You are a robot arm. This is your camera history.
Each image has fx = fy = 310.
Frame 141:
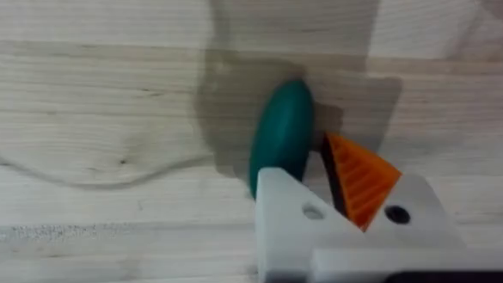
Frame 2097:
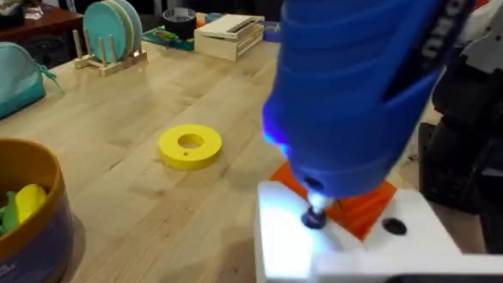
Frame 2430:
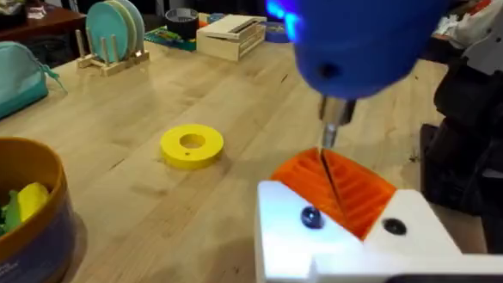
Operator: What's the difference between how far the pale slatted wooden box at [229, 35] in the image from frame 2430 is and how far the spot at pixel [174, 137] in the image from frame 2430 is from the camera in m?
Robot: 0.271
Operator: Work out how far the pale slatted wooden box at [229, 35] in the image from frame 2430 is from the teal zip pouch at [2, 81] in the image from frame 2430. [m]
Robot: 0.439
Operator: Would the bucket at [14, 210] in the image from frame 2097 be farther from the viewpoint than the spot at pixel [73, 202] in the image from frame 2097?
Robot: No
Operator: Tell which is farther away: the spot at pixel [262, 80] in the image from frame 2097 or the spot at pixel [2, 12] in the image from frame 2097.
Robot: spot at pixel [2, 12] in the image from frame 2097
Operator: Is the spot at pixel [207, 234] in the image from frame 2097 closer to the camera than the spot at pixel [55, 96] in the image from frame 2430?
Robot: Yes
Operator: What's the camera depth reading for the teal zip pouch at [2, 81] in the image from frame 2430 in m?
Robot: 0.469
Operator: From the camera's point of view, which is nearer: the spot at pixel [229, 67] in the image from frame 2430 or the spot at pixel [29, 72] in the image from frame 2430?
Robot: spot at pixel [29, 72] in the image from frame 2430
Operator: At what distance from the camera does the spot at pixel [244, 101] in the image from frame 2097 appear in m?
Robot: 0.582
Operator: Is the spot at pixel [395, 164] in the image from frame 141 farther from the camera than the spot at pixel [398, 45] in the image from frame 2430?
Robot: Yes
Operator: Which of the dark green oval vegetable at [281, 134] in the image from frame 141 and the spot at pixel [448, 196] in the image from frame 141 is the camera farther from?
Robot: spot at pixel [448, 196] in the image from frame 141
